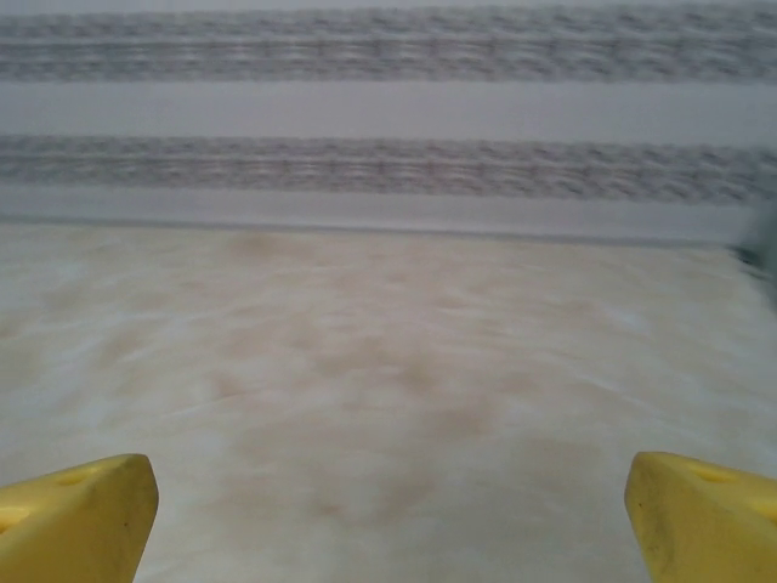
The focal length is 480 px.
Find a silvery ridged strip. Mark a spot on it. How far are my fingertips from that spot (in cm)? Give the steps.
Where the fingertips would meet: pixel (392, 477), depth ~ 9.3 cm
Silvery ridged strip: pixel (702, 175), depth ~ 53.1 cm
Forward = object depth - fingertip depth = 53.1 - 9.3 = 43.8 cm
Right of the fingertips ~ 35.1 cm
Down from the fingertips ~ -17.1 cm
Straight-line distance = sqrt(forward**2 + right**2 + down**2) = sqrt(43.8**2 + 35.1**2 + (-17.1)**2) = 58.7 cm
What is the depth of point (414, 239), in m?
0.571
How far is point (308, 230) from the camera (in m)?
0.598
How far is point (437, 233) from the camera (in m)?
0.580
